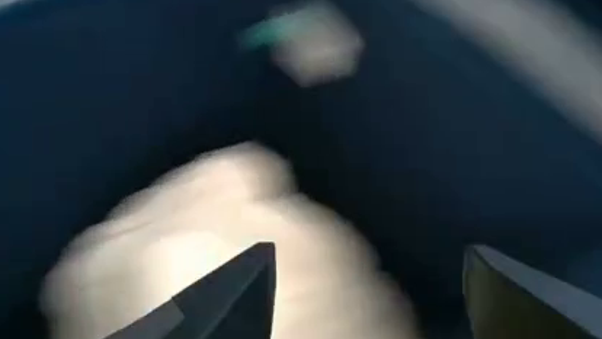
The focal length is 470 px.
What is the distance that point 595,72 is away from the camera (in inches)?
9.39

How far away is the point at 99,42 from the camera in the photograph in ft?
0.866

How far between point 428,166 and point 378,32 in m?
0.091

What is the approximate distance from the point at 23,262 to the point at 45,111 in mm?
107

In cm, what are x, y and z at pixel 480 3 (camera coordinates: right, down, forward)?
(10.0, -9.2, 26.2)

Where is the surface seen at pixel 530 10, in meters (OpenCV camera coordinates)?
(0.127, -0.087, 0.258)

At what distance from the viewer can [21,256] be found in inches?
11.70

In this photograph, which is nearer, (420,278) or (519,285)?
(519,285)

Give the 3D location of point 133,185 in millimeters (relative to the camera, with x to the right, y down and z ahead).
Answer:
(-118, 12, 335)

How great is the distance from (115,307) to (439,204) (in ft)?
0.684

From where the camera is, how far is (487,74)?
9.78 inches

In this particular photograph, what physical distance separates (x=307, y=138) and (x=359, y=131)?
59mm

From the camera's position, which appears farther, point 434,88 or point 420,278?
point 420,278

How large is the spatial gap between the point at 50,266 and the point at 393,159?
0.245 metres

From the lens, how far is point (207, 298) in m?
0.078

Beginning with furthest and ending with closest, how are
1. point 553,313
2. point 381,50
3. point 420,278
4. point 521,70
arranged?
point 420,278
point 381,50
point 521,70
point 553,313

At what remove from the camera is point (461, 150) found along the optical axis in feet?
0.923

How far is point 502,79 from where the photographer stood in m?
0.243

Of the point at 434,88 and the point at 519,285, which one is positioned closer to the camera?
the point at 519,285

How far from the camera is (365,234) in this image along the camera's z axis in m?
0.389

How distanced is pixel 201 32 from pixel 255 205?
11.7 centimetres

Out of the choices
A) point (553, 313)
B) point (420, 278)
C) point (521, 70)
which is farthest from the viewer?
point (420, 278)

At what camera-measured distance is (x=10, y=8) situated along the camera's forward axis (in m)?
0.224
